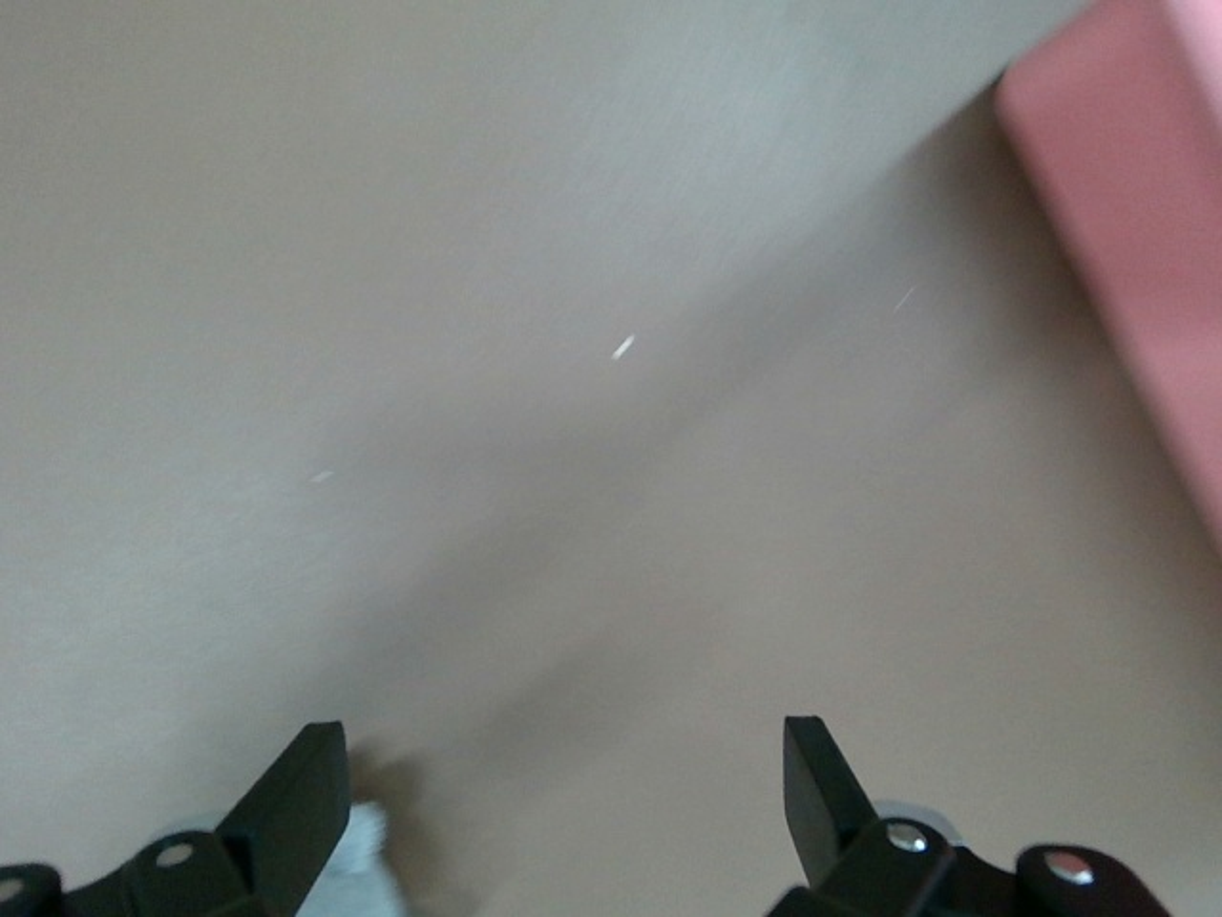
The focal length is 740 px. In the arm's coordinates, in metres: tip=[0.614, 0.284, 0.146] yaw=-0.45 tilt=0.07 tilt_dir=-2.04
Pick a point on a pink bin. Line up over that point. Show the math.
Pink bin: at (1110, 109)
Where the gripper would land: (585, 543)
Offset right in the picture: about 0.162 m
Offset up in the picture: about 0.150 m
Picture right, in the arm's axes = (cos(yaw), sin(yaw)) = (cos(-0.45), sin(-0.45)) = (0.900, -0.435)
Picture up, in the arm's axes = (-sin(yaw), cos(yaw)) = (0.435, 0.900)
Move = offset right * picture right + offset up * picture up = 0.162 * (0.900, -0.435) + 0.150 * (0.435, 0.900) = (0.211, 0.065) m
Target = tip + move = (0.614, 0.284) + (0.211, 0.065) = (0.825, 0.349) m
Distance to move = sqrt(0.211^2 + 0.065^2) = 0.221 m
Lined up already (within 0.02 m)? 0.221 >= 0.02, so no
